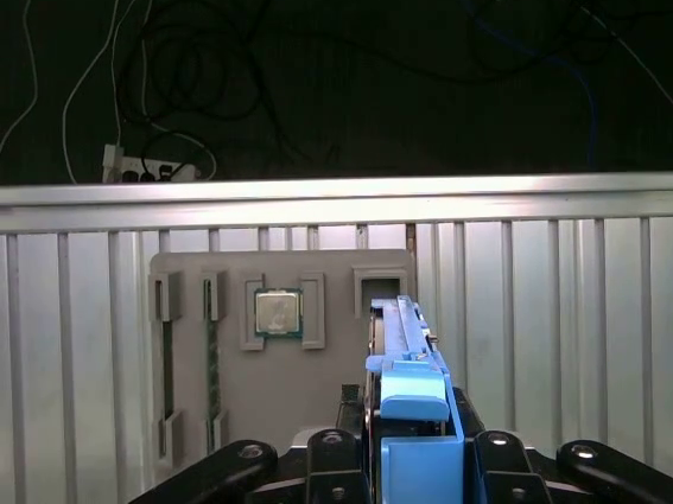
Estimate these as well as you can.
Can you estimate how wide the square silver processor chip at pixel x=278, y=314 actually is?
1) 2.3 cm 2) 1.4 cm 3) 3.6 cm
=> 3)
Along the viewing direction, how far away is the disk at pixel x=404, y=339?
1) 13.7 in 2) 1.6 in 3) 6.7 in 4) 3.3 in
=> 3)
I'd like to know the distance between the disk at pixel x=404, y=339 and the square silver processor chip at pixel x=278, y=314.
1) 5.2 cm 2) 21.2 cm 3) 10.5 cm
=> 2)
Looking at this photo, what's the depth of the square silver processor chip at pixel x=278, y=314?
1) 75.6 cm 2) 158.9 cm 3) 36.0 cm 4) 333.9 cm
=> 3)
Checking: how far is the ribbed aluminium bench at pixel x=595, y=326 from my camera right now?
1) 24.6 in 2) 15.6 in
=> 2)
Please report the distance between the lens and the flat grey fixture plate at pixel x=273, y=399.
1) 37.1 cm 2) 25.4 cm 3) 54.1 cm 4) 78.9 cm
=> 1)
